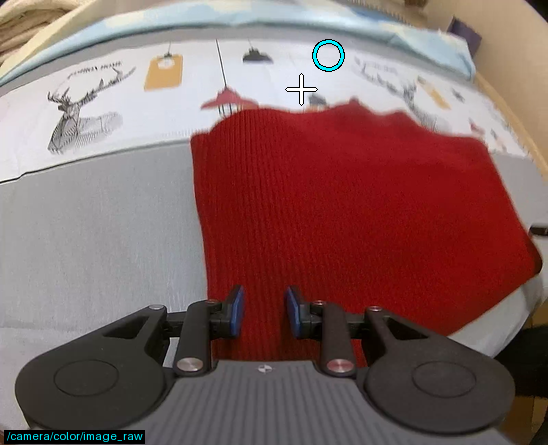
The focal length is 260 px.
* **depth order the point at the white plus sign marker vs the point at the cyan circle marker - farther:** The point at the cyan circle marker
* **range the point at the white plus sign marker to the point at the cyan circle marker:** 0.196m
